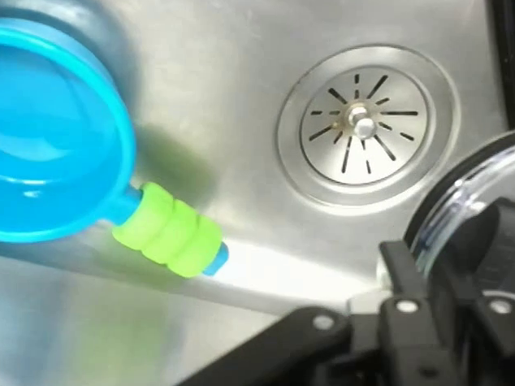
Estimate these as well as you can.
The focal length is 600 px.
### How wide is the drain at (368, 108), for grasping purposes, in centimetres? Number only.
10.8

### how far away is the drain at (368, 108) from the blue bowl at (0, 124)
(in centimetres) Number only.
20.6

